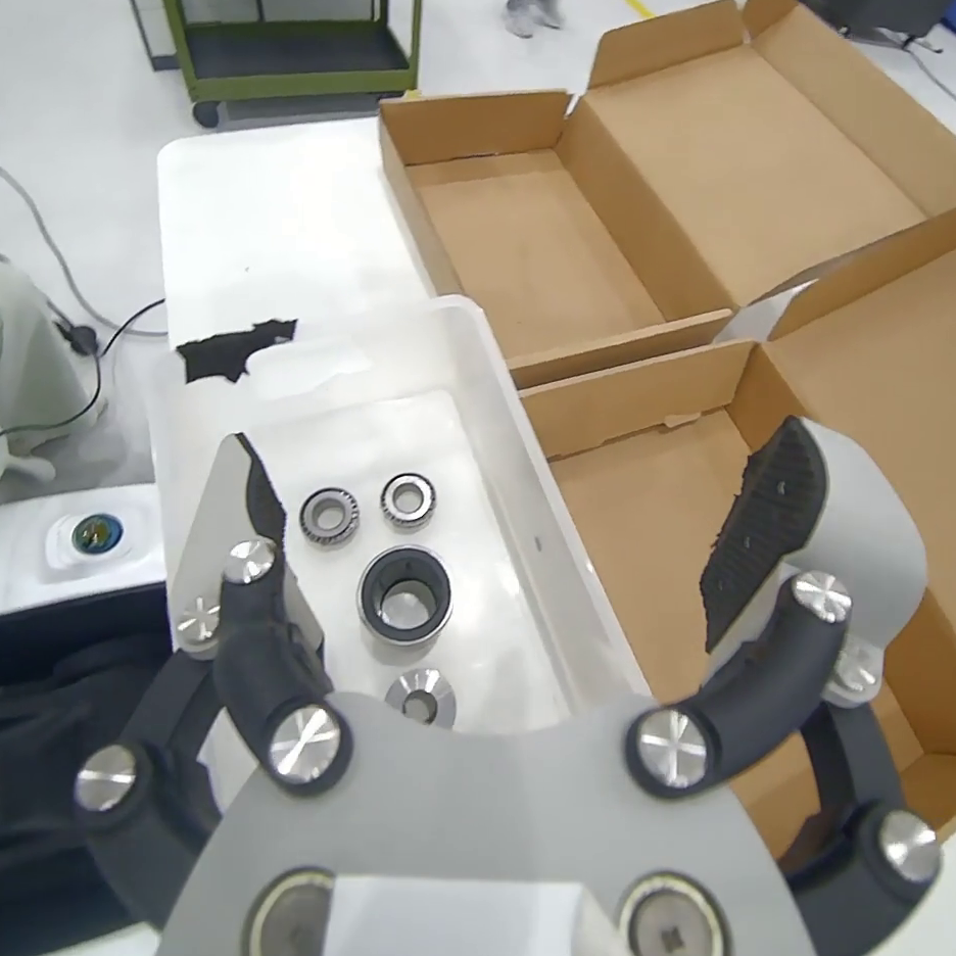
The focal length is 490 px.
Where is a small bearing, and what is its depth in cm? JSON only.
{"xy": [329, 515], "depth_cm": 33.0}
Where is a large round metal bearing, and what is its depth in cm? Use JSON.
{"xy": [407, 582], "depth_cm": 30.7}
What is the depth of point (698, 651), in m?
0.32
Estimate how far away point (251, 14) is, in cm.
137.9
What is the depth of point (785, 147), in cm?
44.9
